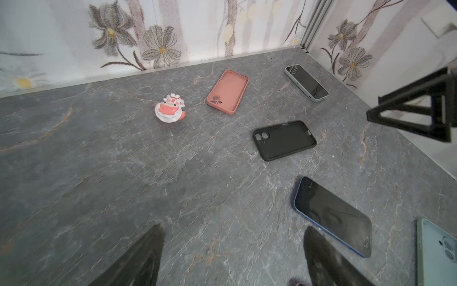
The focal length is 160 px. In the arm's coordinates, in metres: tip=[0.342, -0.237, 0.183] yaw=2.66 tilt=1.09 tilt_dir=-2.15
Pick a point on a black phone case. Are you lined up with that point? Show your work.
Black phone case: pixel (291, 138)
Spot straight below the gripper: (210, 251)
Error right in the picture: about 0.173 m
Error up in the picture: about 0.209 m
Picture right, in the arm's axes = (cos(yaw), sin(yaw)) = (cos(2.66), sin(2.66)) = (-0.886, 0.463)
Picture up, in the arm's axes = (-sin(yaw), cos(yaw)) = (-0.463, -0.886)
Move = error right * picture right + error up * picture up = 0.173 * (-0.886, 0.463) + 0.209 * (-0.463, -0.886) = (-0.250, -0.105) m
Target = tip + move = (0.342, -0.237) + (-0.250, -0.105) = (0.092, -0.342) m
Distance to move = sqrt((-0.250)^2 + (-0.105)^2) = 0.271 m
Lined up (within 0.02 m)? 0.271 >= 0.02, so no
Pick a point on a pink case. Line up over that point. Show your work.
Pink case: pixel (226, 94)
Spot straight below the gripper: (210, 251)
Error right in the picture: about 0.016 m
Error up in the picture: about 0.319 m
Picture right, in the arm's axes = (cos(yaw), sin(yaw)) = (cos(2.66), sin(2.66)) = (-0.886, 0.463)
Picture up, in the arm's axes = (-sin(yaw), cos(yaw)) = (-0.463, -0.886)
Move = error right * picture right + error up * picture up = 0.016 * (-0.886, 0.463) + 0.319 * (-0.463, -0.886) = (-0.162, -0.275) m
Target = tip + move = (0.342, -0.237) + (-0.162, -0.275) = (0.180, -0.512) m
Distance to move = sqrt((-0.162)^2 + (-0.275)^2) = 0.319 m
Lined up to begin with (within 0.02 m)? 0.319 >= 0.02, so no
